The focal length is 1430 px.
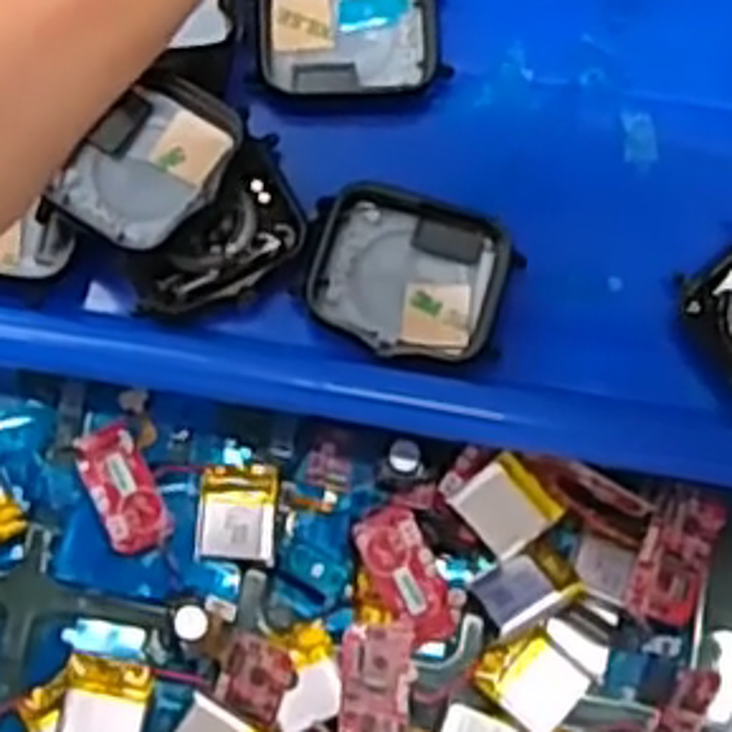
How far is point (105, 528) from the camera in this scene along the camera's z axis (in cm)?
31.8

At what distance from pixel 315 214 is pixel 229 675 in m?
0.103

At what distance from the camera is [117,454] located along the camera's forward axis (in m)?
0.321

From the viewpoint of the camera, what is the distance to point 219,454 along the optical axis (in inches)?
12.92

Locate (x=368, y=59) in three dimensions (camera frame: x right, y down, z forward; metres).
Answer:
(0.001, -0.073, 0.336)

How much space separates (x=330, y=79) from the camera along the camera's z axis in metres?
0.334

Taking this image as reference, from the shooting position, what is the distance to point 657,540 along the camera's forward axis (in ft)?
1.036

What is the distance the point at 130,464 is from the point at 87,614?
0.111ft

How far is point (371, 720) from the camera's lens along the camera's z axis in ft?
1.008

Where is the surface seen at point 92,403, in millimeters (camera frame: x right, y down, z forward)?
(-62, 9, 322)

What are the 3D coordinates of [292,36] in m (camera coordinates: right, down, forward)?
(-0.018, -0.079, 0.336)

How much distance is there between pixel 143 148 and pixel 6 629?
0.365 ft

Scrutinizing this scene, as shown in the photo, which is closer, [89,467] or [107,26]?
[107,26]

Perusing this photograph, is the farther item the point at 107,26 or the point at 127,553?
the point at 127,553

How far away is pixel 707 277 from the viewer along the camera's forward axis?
0.325 m

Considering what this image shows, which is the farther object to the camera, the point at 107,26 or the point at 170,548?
the point at 170,548

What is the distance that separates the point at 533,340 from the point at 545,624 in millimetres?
62

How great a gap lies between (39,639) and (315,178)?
0.121m

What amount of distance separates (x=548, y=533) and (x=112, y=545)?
0.096 meters

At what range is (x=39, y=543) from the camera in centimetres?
31.6

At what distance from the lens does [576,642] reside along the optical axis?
1.044 feet
